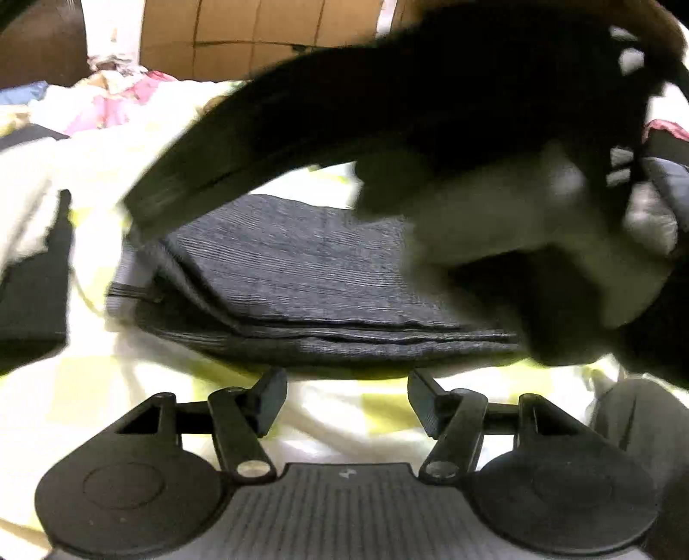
Q: distance between the point at (316, 455) and the point at (110, 322) (inches)? Roughly is fine.
Answer: Roughly 7 in.
Work out which of the point at (223, 424) and the point at (110, 322) is closer to the camera.
Answer: The point at (223, 424).
How far is it from the point at (94, 213) over to the point at (436, 528) (inches)? Roughly is fine.
Answer: Roughly 16 in.
What is the true 3D distance from the point at (188, 356) to the point at (85, 190) (inches)? Roughly is fine.
Answer: Roughly 13 in.
Which is nearer to us in this shot, the point at (85, 190) or the point at (316, 455)?
Answer: The point at (316, 455).
Looking at this photo, is the point at (436, 528) or the point at (94, 213) farther from where the picture was taken?
Answer: The point at (94, 213).
Tell me the distance between the camera and the point at (188, 356). In inches, please. Roughly is fine.
Answer: Roughly 7 in.
